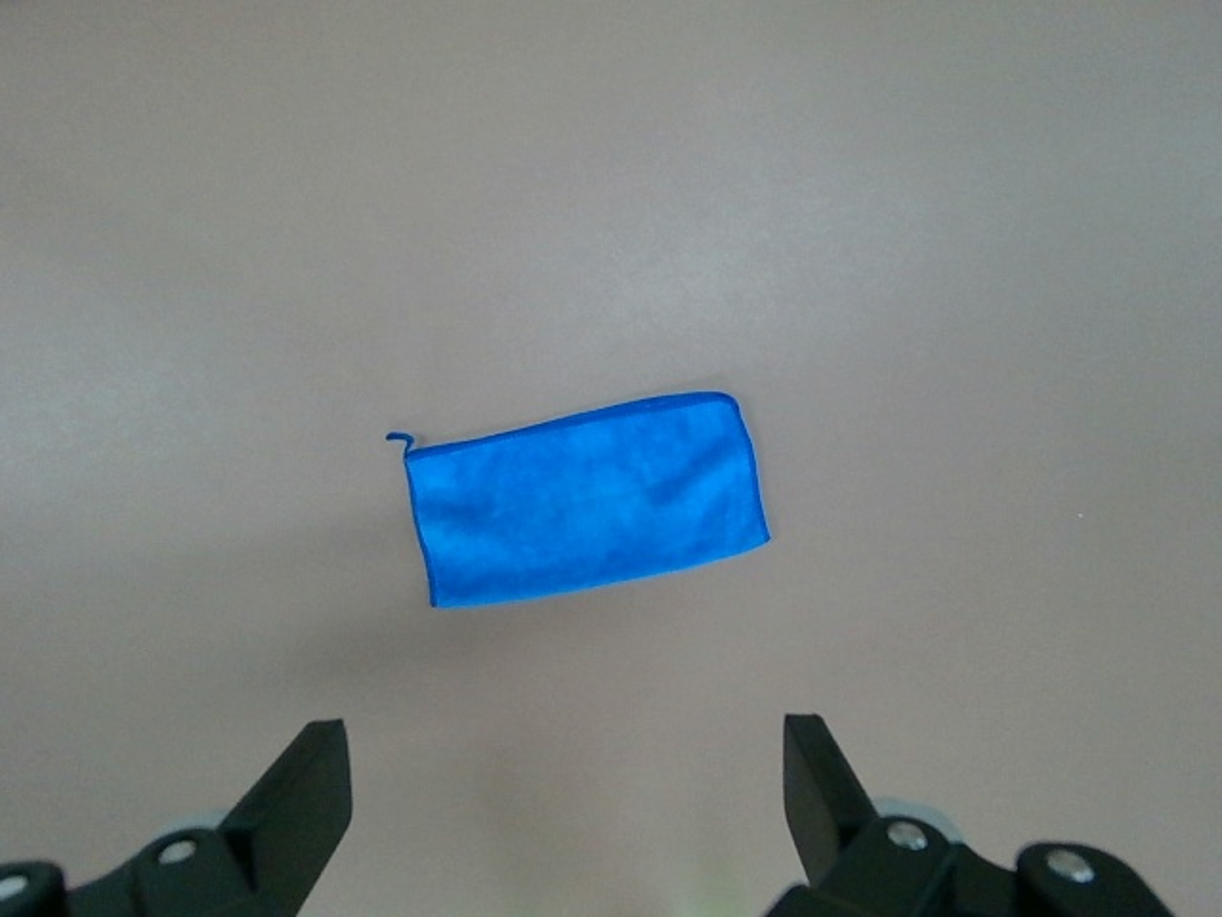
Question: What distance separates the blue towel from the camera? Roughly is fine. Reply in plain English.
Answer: 0.64 meters from the camera.

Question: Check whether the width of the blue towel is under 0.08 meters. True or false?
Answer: False.

